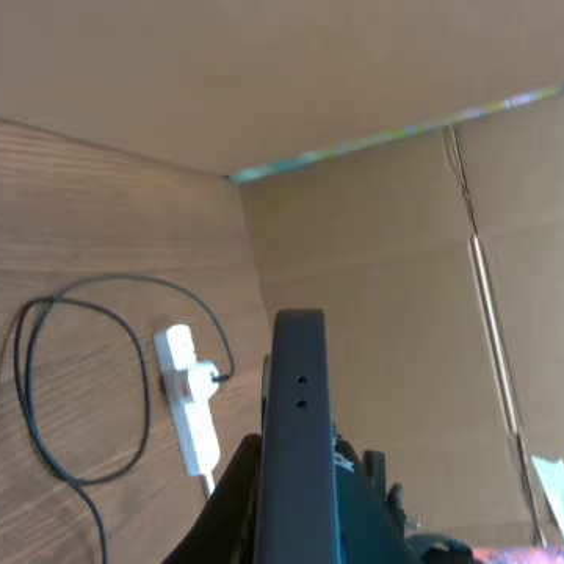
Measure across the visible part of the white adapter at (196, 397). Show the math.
True size ≈ 20.9 cm
Edges: (177, 324), (214, 467)
Apparent size = √((214 − 177)² + (467 − 324)²) = 148 px
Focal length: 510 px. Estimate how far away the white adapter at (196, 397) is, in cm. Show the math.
Depth = focal length × true size / apparent size = 510 × 20.9 / 148 = 72.0 cm
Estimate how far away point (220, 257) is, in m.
0.935
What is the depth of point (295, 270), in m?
1.058
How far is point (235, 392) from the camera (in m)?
0.881
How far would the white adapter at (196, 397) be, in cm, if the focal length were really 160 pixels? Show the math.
Depth = focal length × true size / apparent size = 160 × 20.9 / 148 = 22.6 cm
